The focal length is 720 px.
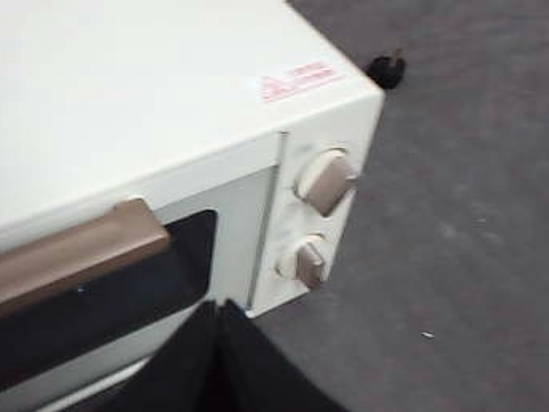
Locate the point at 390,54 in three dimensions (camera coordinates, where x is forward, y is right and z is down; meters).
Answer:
(0.755, 0.120, -0.157)

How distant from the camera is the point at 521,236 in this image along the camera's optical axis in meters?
0.61

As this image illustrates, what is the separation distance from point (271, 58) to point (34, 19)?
0.436 feet

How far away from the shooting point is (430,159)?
656 mm

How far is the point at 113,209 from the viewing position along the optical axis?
32.0cm

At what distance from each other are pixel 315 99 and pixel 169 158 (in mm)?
87

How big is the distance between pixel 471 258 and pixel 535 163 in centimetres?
14.0

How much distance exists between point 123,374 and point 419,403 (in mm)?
196

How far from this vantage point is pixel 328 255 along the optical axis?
0.48m

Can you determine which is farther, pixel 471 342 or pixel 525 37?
pixel 525 37

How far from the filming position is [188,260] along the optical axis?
0.40m

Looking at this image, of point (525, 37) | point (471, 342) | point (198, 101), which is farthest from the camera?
point (525, 37)

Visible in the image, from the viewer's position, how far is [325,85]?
376 mm

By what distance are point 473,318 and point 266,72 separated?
0.27m

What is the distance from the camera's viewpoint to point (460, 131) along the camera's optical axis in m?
0.69

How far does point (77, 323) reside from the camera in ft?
1.26

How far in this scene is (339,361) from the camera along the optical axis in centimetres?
50.7

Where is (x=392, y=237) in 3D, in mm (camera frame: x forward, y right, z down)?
(589, 94, 25)

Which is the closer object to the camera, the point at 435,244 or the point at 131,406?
the point at 131,406

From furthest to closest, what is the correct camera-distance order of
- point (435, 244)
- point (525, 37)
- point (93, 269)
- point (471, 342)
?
point (525, 37), point (435, 244), point (471, 342), point (93, 269)

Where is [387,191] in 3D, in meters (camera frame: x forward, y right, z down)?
(0.623, 0.096, -0.012)

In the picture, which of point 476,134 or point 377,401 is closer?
point 377,401

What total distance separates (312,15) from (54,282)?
56.8 centimetres
